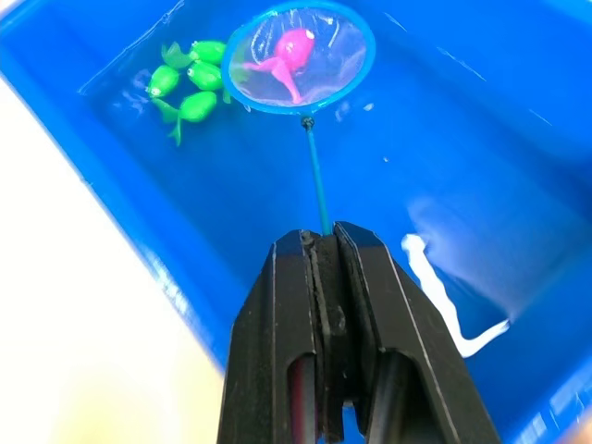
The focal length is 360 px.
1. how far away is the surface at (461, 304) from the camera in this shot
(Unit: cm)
17
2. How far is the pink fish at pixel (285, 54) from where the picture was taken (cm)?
17
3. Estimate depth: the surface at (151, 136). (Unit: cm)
23
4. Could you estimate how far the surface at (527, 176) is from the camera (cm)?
19
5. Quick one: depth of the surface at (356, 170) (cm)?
20
